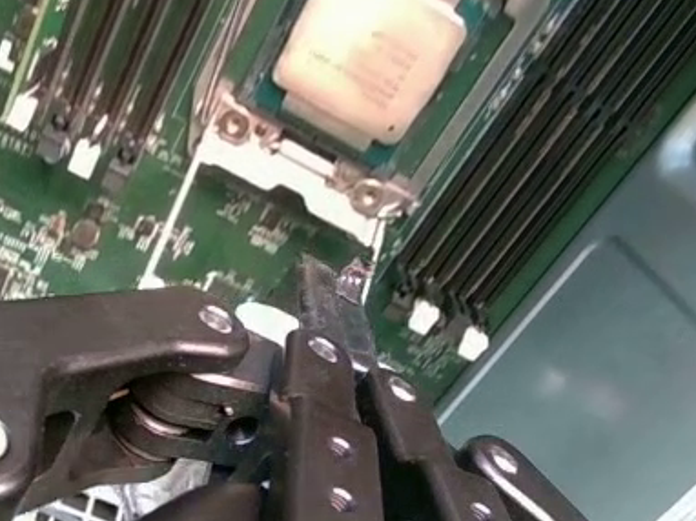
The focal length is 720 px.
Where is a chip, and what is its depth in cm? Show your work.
Position in the image: (378, 33)
Opposite edges: (303, 7), (440, 84)
Size in the image = sqrt((440 - 303)^2 + (84 - 7)^2) = 157 px
Actual size ≈ 4.3 cm
Distance = focal length * actual size / size in the image = 720 * 4.3 / 157 = 19.7 cm
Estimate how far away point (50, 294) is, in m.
0.247
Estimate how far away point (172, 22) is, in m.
0.196
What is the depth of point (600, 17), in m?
0.197
